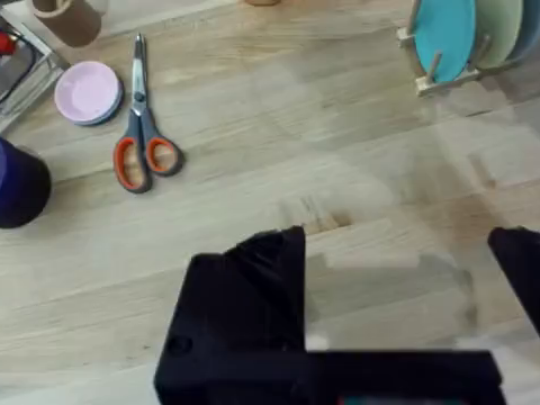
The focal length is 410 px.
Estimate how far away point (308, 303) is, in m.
0.440
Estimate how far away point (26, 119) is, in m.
0.514
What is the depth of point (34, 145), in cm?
50.6
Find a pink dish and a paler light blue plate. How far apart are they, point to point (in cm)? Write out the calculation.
Pink dish: at (87, 93), depth: about 50.4 cm
Paler light blue plate: at (444, 34), depth: about 42.7 cm
Difference in the image plane: about 41.6 cm
Depth difference = 50.4 - 42.7 = 7.7 cm
Total distance = sqrt(difference in the image plane^2 + depth difference^2) = sqrt(41.6^2 + 7.7^2) = 42.3 cm
